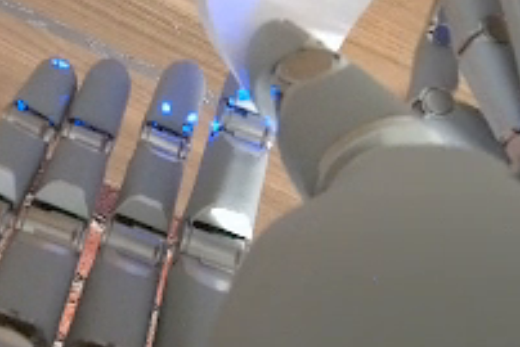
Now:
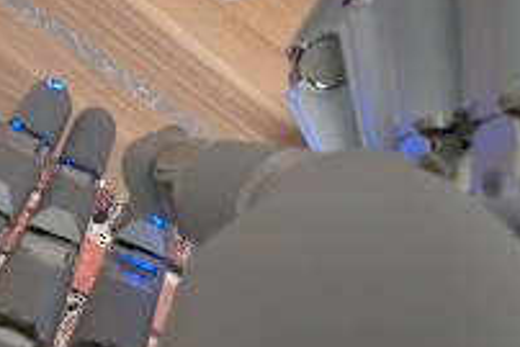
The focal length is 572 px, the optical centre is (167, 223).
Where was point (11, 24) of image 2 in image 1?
[146, 94]
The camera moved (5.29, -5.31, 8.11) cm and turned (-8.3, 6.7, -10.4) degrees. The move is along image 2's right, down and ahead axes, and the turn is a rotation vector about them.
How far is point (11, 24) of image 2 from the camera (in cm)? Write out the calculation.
Same point in image 1: (146, 94)
Lens distortion: small, but non-square pixels can throw off triangulation
Depth by eye ~ 36.6 cm
